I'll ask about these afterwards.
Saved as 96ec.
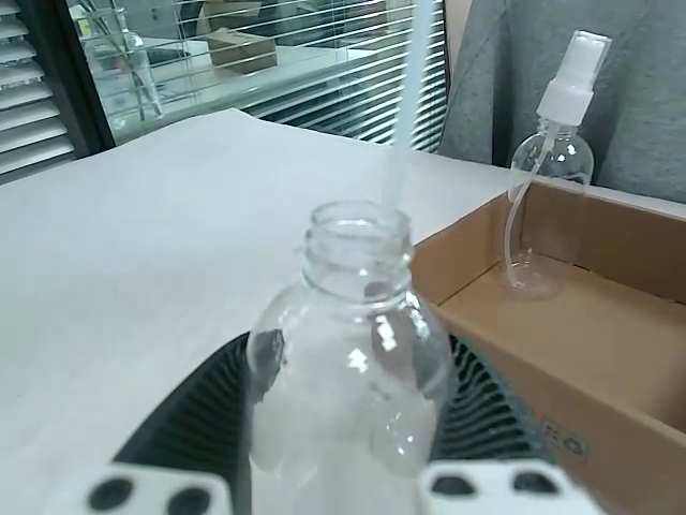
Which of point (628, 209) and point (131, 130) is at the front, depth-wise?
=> Pretty sure it's point (628, 209).
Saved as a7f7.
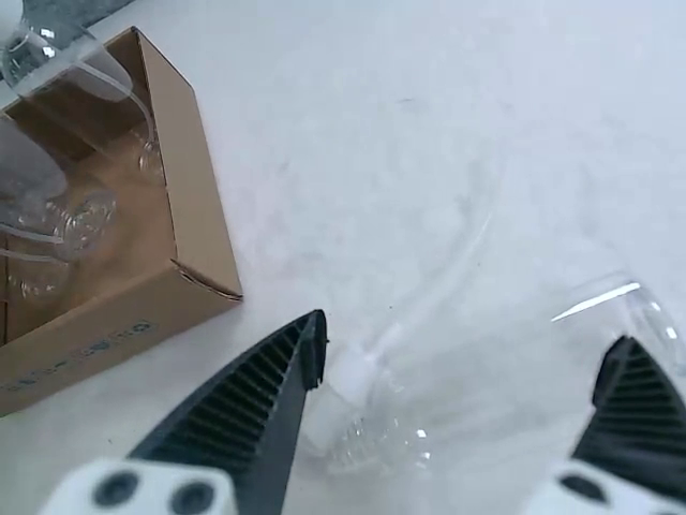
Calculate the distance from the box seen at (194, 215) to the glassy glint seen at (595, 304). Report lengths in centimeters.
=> Approximately 17.6 cm.
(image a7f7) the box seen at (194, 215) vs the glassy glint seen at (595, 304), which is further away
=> That would be the box.
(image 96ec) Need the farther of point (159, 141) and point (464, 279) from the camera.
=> point (159, 141)
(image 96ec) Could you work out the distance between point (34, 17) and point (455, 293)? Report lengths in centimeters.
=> 56.5 cm
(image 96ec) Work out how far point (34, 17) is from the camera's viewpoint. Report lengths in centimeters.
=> The depth is 54.5 cm.
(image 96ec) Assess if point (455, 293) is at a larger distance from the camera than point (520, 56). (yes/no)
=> no
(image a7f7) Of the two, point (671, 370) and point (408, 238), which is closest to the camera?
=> Point (671, 370), I think.
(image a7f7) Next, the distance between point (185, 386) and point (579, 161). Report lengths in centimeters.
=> roughly 20.7 cm
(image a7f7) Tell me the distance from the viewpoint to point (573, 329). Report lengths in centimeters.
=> 18.7 cm, roughly.
